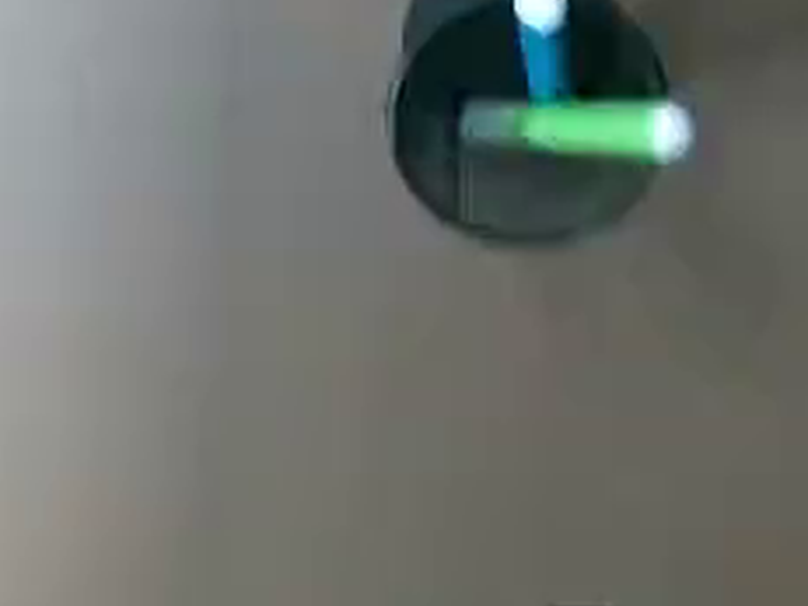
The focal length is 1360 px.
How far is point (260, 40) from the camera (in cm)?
54.6
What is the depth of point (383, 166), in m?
0.555
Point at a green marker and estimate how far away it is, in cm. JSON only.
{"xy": [645, 134], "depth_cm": 41.9}
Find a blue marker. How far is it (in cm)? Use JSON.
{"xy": [543, 5], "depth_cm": 40.6}
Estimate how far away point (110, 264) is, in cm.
58.8
